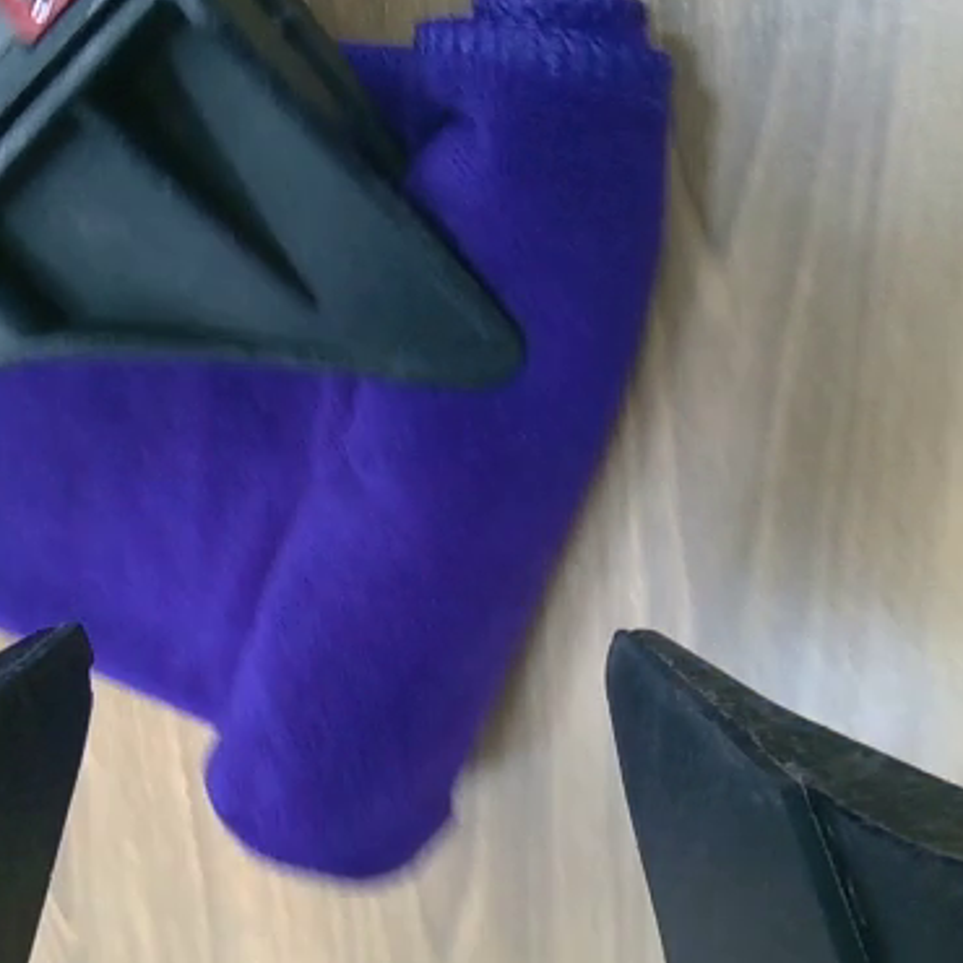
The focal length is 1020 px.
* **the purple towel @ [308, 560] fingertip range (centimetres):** 5.0
